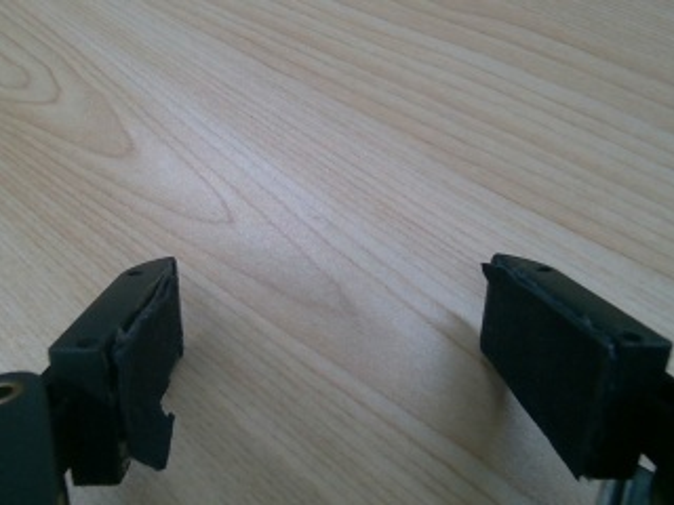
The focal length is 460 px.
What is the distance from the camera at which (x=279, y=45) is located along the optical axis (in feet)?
0.53

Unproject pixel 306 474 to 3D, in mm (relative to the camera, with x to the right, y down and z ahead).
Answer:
(-7, 49, 99)

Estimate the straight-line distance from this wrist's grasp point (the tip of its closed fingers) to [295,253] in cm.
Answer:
1.6

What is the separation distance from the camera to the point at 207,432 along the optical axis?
3.99 inches

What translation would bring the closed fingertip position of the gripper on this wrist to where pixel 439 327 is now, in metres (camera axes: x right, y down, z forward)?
(0.027, 0.012, 0.005)

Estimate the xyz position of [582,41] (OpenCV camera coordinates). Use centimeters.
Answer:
(8.8, -7.7, 17.3)

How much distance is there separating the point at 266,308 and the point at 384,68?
0.10 metres

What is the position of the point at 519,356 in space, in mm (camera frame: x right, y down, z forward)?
(32, 19, 85)

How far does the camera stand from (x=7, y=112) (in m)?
0.14

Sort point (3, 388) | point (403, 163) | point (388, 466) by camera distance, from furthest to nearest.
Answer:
point (403, 163) → point (388, 466) → point (3, 388)

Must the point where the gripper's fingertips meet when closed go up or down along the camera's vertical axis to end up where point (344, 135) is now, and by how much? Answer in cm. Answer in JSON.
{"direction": "up", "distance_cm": 4.3}

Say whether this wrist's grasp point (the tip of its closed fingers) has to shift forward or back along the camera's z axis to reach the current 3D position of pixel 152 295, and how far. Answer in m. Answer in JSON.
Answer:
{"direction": "back", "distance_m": 0.037}

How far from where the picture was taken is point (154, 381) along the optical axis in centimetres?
7.4

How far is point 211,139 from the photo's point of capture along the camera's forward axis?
0.459ft

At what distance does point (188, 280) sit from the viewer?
0.12 metres

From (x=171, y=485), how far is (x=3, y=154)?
0.11 metres

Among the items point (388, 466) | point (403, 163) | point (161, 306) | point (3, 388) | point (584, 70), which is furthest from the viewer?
point (584, 70)

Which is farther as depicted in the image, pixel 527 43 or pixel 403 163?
pixel 527 43

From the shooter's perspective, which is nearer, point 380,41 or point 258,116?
point 258,116

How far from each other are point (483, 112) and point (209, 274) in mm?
102

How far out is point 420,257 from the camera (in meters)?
0.13

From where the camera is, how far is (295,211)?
13.0 centimetres

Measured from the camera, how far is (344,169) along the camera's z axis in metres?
0.14

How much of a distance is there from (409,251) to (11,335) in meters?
0.10

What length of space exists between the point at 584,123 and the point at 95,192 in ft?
0.51

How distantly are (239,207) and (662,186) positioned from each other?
125 millimetres

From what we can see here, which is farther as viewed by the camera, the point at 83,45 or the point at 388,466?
the point at 83,45
